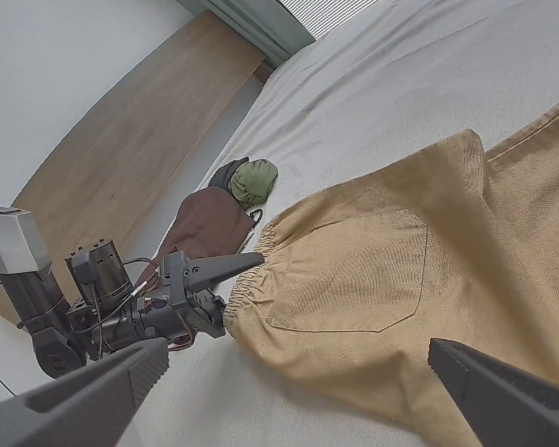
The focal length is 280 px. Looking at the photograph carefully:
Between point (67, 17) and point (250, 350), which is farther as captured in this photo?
point (67, 17)

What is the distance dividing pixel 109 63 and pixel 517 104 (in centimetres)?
129.3

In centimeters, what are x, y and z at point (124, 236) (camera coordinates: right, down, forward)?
(-51.5, 4.8, 88.8)

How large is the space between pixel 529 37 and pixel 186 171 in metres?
1.053

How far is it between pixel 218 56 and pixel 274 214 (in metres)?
1.051

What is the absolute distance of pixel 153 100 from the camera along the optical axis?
0.992 m

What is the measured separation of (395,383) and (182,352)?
0.388 m

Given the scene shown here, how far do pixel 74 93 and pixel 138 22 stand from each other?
46.4 cm

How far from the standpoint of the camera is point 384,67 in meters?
0.471

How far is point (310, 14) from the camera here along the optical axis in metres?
1.122

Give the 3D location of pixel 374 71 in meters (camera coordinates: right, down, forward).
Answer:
(0.187, -0.299, 0.495)

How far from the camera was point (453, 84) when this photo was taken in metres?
0.305

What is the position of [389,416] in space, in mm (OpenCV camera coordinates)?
(76, 138, 173)

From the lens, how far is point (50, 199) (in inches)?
30.16

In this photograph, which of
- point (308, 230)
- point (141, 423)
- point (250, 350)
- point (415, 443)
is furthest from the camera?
point (141, 423)

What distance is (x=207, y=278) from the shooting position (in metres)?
0.268

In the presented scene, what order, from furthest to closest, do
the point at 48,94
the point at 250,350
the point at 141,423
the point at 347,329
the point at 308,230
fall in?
the point at 48,94 → the point at 141,423 → the point at 308,230 → the point at 250,350 → the point at 347,329

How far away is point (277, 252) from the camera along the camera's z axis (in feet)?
1.126

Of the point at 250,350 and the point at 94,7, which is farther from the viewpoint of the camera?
the point at 94,7

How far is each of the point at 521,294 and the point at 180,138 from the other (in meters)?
1.113

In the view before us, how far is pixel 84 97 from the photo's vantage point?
2.908ft

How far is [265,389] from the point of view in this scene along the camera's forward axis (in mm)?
281

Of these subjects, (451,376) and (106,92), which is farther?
(106,92)
